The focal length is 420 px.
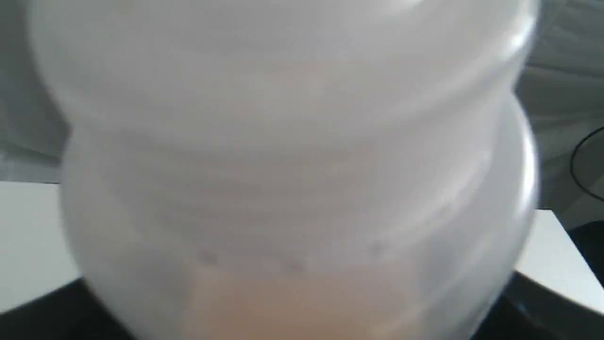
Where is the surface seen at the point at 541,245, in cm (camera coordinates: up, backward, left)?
(-8.8, -43.9, -24.6)

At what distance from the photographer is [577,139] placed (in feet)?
3.69

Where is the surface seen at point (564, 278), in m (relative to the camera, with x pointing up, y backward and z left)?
(-0.117, -0.415, -0.257)

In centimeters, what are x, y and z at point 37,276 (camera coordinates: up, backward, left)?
(-8.1, -29.6, 18.5)

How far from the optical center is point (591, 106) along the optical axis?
1030mm

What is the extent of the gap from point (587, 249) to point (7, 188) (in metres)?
1.41

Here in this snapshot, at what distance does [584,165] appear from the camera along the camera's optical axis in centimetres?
121.9

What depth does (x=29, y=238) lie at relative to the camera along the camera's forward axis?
1.027 feet

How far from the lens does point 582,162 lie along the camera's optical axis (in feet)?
3.95

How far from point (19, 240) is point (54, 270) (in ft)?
0.12

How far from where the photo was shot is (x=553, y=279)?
412 mm

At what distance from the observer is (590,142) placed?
1141mm

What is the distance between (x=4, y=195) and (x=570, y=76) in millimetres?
1046

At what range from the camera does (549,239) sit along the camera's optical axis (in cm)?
44.7

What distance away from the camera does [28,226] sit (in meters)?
0.32
